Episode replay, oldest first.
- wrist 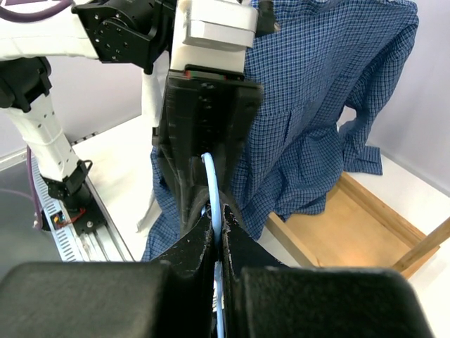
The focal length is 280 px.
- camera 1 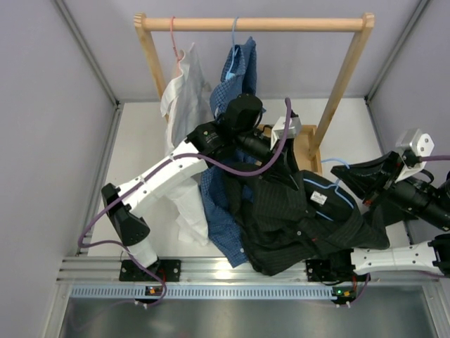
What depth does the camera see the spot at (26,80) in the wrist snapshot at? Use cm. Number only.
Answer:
40.7
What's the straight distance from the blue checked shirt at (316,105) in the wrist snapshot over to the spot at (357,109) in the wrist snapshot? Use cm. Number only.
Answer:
16.4
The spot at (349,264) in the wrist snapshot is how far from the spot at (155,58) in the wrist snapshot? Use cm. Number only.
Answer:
55.1
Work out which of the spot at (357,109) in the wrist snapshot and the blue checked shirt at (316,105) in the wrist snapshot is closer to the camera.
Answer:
blue checked shirt at (316,105) in the wrist snapshot
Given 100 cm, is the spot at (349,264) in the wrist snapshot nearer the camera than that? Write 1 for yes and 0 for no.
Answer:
1
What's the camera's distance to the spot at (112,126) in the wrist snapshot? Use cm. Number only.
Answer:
96.2
